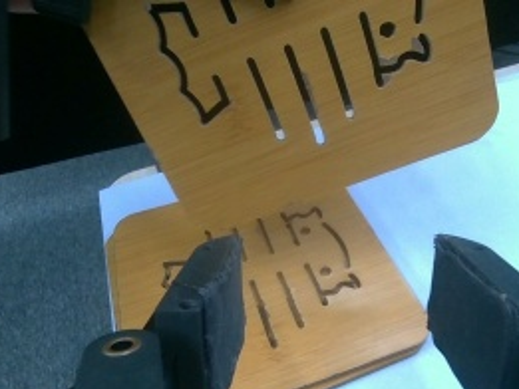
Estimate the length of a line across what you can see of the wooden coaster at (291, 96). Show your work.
Real span ≈ 14.8 cm
Edge pixels: (130, 113), (496, 113)
Span in pixels = 496 − 130 = 366 px
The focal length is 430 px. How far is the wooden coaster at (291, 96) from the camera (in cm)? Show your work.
Distance from the camera = focal length × real span ÷ span in pixels = 430 × 14.8 ÷ 366 = 17.4 cm
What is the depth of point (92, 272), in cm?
109.0
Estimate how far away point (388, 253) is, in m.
0.23
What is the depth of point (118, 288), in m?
0.23
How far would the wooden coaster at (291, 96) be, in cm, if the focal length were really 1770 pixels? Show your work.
Distance from the camera = focal length × real span ÷ span in pixels = 1770 × 14.8 ÷ 366 = 71.6 cm
